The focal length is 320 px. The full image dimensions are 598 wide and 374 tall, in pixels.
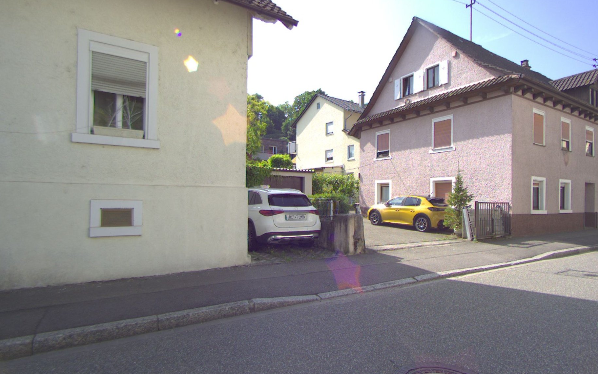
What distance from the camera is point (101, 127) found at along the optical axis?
5638 mm

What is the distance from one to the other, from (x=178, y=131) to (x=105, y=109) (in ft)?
4.50

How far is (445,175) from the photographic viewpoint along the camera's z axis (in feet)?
47.4

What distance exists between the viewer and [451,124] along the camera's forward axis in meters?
14.2

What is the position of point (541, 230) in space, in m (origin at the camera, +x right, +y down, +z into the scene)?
(10.19, 1.75, 13.49)

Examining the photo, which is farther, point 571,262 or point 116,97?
point 571,262

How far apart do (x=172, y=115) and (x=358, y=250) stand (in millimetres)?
5377

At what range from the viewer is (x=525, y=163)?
12.9 meters

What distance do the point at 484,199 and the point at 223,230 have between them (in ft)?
36.1

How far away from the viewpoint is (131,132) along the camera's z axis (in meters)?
5.86

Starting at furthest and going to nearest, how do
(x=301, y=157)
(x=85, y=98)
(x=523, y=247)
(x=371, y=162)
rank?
(x=301, y=157), (x=371, y=162), (x=523, y=247), (x=85, y=98)

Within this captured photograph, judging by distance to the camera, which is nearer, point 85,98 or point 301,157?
point 85,98

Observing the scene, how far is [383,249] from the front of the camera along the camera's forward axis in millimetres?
8689

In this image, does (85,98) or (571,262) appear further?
(571,262)

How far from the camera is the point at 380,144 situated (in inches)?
704

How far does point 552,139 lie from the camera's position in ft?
46.4

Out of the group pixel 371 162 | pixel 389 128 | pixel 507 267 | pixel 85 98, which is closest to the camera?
pixel 85 98

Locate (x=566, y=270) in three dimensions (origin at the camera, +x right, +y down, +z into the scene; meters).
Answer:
(5.85, 1.76, 7.00)

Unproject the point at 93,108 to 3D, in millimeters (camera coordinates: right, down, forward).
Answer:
(-3833, -1408, 6089)

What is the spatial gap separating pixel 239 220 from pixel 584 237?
12.8 metres

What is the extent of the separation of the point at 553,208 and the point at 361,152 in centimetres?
947

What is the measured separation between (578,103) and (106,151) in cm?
1867

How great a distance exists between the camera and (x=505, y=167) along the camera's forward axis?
12.3 m
